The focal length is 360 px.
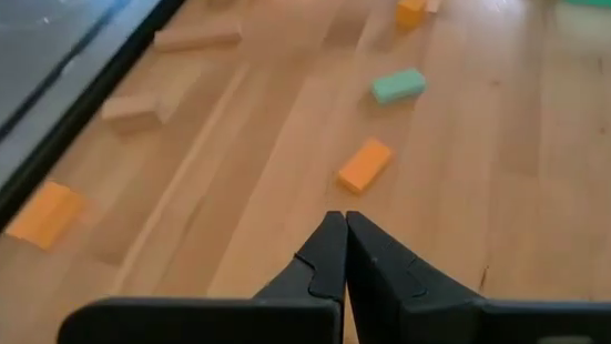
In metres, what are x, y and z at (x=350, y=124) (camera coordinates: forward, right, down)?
(0.424, 0.054, -0.056)

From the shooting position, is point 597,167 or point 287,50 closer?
point 597,167

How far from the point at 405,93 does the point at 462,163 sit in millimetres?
110

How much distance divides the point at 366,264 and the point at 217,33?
19.67 inches

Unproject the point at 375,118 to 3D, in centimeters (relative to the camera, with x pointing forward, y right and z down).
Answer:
(42.7, 8.3, -6.4)

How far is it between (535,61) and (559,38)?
6.5 centimetres

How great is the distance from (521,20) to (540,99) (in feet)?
0.502

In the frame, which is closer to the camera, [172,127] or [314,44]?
[172,127]

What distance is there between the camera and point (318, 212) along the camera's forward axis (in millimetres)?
368

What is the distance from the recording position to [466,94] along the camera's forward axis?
0.437 metres

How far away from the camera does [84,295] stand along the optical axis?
338mm

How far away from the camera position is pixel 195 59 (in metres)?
0.500

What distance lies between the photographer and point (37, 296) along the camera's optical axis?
341 millimetres

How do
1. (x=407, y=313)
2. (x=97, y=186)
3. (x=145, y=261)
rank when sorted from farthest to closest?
(x=97, y=186) > (x=145, y=261) > (x=407, y=313)

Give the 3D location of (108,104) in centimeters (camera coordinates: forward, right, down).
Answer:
(42.7, -23.5, -8.0)

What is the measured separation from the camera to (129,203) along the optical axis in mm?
387

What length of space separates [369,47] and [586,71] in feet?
0.900

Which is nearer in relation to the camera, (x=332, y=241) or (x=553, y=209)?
(x=332, y=241)

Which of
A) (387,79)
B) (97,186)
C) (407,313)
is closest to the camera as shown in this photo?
(407,313)

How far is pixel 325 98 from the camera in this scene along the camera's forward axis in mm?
448

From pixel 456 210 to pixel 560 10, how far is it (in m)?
0.382

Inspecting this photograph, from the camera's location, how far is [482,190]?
369 millimetres

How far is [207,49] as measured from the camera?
0.509m
